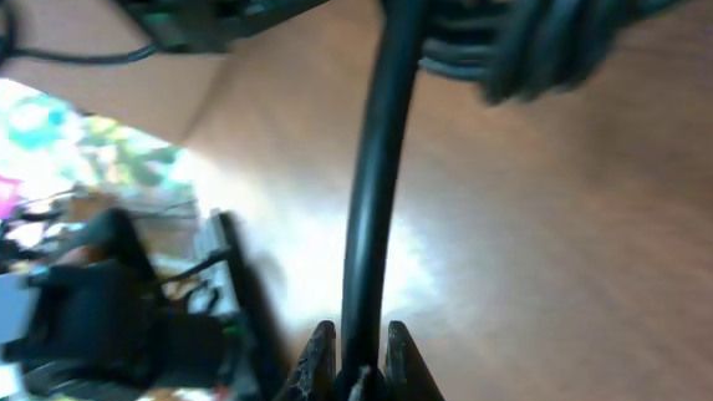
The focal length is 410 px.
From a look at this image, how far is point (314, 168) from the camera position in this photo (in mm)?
400

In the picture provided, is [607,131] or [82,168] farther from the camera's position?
[82,168]

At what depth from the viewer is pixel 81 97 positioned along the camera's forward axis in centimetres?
69.7

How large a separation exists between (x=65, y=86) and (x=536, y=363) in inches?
31.56

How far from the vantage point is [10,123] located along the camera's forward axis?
7.208 feet

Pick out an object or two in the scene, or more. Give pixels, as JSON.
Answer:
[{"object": "single strand", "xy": [373, 204]}]

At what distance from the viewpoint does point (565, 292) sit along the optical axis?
7.55 inches

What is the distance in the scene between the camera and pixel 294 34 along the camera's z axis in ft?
1.784

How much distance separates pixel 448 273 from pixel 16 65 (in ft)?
2.478

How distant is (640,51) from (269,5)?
7.43 inches

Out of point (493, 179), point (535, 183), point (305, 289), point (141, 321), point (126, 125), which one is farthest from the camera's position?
point (126, 125)

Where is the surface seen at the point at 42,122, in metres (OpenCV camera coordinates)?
(-1.736, -0.430, 2.251)

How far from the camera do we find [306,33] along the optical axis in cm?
51.4

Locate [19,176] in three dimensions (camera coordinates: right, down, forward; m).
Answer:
(-1.934, -0.139, 2.333)

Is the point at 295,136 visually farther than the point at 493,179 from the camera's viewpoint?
Yes

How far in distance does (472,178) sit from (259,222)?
0.270m

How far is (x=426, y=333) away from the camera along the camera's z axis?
243 millimetres

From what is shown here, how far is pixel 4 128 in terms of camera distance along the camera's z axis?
86.38 inches
